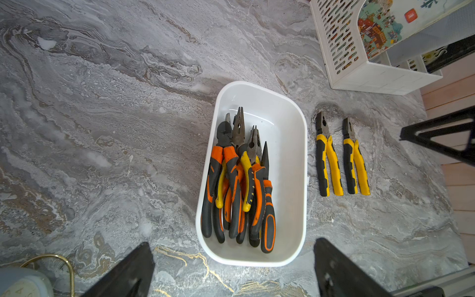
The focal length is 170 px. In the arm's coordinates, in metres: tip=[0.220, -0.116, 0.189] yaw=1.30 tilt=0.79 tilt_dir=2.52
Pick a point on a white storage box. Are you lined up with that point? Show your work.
White storage box: pixel (271, 111)
Where the gripper would land if it went straight down: (201, 221)
Gap right in the image ≈ 0.126 m
Gap up in the image ≈ 0.173 m
Image right, in the arm's axes = (cos(yaw), sin(yaw)) = (cos(1.30), sin(1.30)) = (0.267, 0.964)
Image up, in the arm's axes = (-sin(yaw), cos(yaw)) = (-0.964, 0.267)
Move = gap right × image right + gap up × image up = 0.126 × (0.267, 0.964) + 0.173 × (-0.964, 0.267) = (-0.133, 0.168) m
New position = tip + move = (0.220, -0.116) + (-0.133, 0.168) = (0.087, 0.052) m
Length of the move = √((-0.133)² + 0.168²) = 0.214 m
Lined up (within 0.02 m)? 0.214 ≥ 0.02, so no
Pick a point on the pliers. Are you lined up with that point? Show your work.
Pliers: pixel (352, 154)
Where the gripper would land if it went straight down: (201, 221)
Gap right in the image ≈ 0.342 m
Gap up in the image ≈ 0.117 m
Image right, in the arm's axes = (cos(yaw), sin(yaw)) = (cos(1.30), sin(1.30)) = (0.267, 0.964)
Image up, in the arm's axes = (-sin(yaw), cos(yaw)) = (-0.964, 0.267)
Move = gap right × image right + gap up × image up = 0.342 × (0.267, 0.964) + 0.117 × (-0.964, 0.267) = (-0.021, 0.361) m
New position = tip + move = (0.220, -0.116) + (-0.021, 0.361) = (0.199, 0.245) m
Length of the move = √((-0.021)² + 0.361²) = 0.362 m
Lined up (within 0.02 m)? 0.362 ≥ 0.02, so no
